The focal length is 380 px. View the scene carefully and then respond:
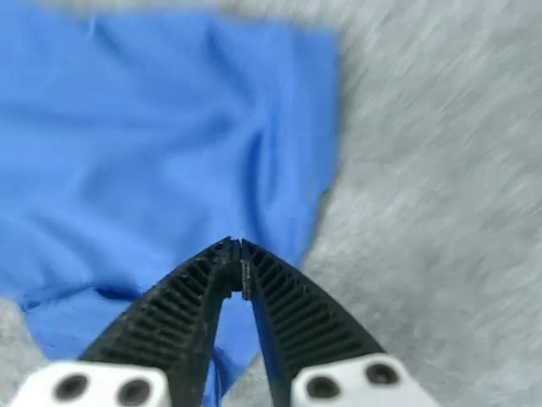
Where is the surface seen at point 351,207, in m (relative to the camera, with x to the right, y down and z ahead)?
(0.041, 0.005, 0.188)

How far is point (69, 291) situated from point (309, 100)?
160mm

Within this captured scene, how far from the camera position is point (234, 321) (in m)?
0.21

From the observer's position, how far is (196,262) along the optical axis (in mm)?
116

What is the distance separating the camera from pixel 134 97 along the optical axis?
168 millimetres

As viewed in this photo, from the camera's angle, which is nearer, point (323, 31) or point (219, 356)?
point (323, 31)

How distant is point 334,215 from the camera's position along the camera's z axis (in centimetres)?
19.0

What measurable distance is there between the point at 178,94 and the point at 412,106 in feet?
0.34

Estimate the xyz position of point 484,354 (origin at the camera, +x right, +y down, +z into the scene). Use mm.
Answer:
(126, 91, 223)

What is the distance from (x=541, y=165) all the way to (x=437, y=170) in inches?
1.89

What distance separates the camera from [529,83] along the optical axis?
0.540 feet

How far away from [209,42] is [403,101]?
0.284 feet

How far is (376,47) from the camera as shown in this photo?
0.16m

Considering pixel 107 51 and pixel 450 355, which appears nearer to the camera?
pixel 107 51

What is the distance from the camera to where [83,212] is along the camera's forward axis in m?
0.19

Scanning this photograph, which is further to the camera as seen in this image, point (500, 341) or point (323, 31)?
point (500, 341)

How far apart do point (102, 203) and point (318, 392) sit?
0.15 m

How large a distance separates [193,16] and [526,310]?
8.86 inches

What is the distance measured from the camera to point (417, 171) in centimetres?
18.0

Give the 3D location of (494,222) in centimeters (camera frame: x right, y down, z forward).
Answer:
(11.2, 1.2, 19.0)

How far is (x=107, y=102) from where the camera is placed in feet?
0.55
